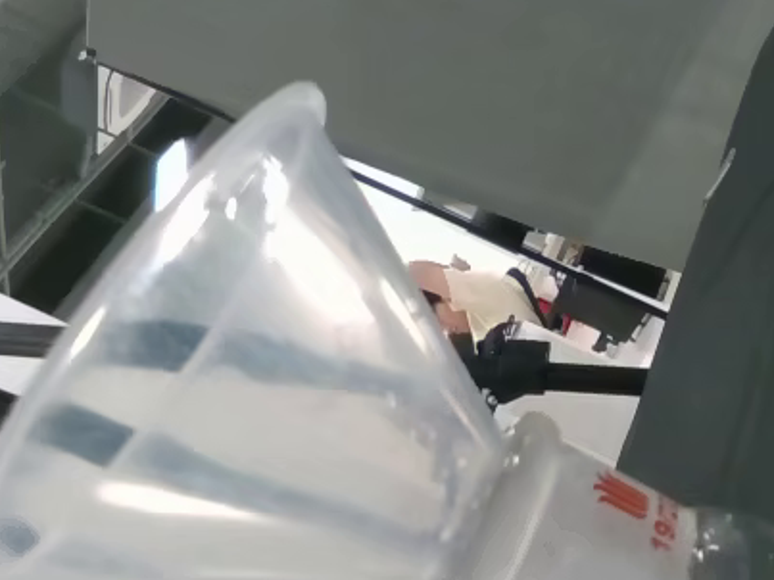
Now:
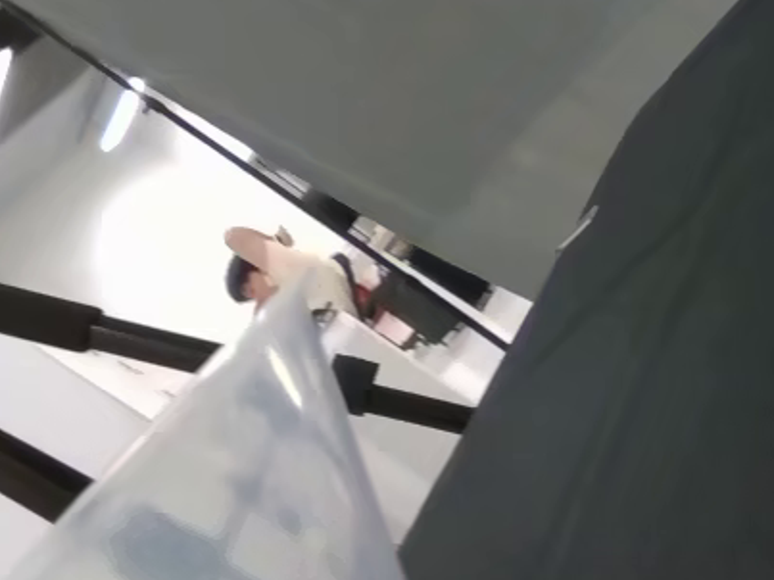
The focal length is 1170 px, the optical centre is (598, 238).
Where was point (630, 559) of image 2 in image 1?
out of view
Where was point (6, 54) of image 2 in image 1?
[180, 144]
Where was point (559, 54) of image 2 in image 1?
[683, 24]
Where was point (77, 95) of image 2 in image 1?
hidden
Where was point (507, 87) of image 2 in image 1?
[639, 68]
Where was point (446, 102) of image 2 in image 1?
[582, 96]
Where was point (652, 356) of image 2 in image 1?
out of view
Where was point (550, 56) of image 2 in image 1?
[674, 28]
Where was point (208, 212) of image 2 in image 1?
hidden
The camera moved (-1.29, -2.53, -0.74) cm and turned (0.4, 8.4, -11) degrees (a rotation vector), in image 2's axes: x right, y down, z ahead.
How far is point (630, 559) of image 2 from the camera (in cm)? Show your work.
Match in image 1: out of view, so can't triangulate
Estimated depth ≈ 35.2 cm
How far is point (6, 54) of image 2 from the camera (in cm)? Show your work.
Match in image 1: (180, 144)
Lens distortion: too large to triangulate
Estimated depth ≈ 476.4 cm
